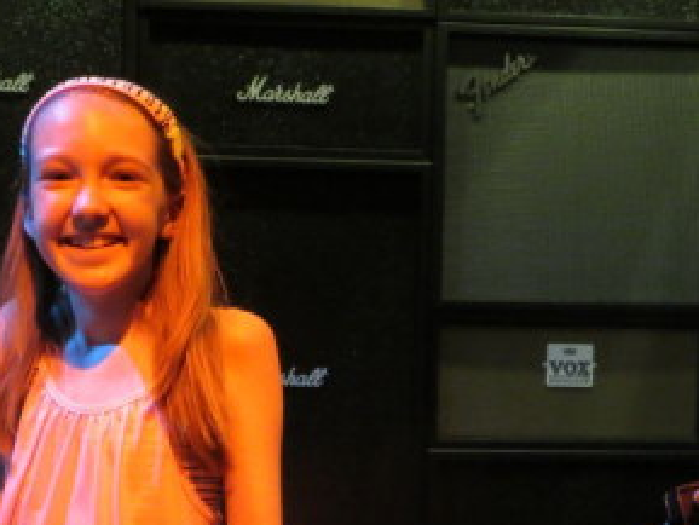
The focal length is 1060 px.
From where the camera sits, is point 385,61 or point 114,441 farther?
point 385,61

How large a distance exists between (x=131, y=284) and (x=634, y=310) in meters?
1.66

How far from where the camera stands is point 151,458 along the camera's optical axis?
1.15m

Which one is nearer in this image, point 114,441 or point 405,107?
point 114,441

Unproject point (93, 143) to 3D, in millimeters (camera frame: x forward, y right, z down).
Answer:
(1147, -279, -128)

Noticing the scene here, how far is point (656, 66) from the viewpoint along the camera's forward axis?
8.65 feet

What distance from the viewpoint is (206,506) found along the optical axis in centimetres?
120

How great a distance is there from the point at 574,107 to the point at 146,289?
1606mm

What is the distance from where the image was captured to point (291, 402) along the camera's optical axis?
246 centimetres

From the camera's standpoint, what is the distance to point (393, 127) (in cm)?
254

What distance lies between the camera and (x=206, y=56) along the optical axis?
249 cm

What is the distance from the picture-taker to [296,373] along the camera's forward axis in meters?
2.45

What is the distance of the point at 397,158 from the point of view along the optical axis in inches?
99.0

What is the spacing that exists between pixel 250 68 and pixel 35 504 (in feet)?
5.00

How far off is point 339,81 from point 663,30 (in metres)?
0.77

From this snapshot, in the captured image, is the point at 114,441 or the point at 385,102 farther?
the point at 385,102

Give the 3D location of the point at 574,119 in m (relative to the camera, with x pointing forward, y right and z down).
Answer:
(2.61, 0.53, -0.33)

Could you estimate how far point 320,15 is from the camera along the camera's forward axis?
2.51 meters

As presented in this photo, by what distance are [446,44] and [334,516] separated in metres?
1.13

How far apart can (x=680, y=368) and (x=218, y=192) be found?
47.0 inches

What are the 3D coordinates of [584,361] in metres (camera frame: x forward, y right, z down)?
(2.59, 0.56, 0.24)
